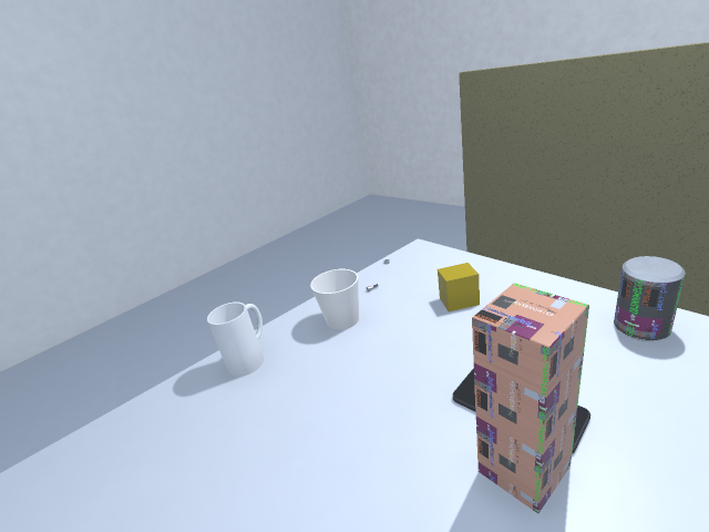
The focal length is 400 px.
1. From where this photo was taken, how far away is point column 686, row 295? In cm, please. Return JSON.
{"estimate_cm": 84.1}
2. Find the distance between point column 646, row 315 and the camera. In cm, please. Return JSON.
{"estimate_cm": 58.1}
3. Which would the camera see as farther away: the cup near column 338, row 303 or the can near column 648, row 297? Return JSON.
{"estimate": "cup"}
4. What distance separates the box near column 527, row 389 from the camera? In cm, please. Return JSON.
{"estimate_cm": 35.2}
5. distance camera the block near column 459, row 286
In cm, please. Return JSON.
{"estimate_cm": 73.1}
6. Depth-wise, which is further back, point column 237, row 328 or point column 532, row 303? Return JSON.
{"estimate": "point column 237, row 328"}
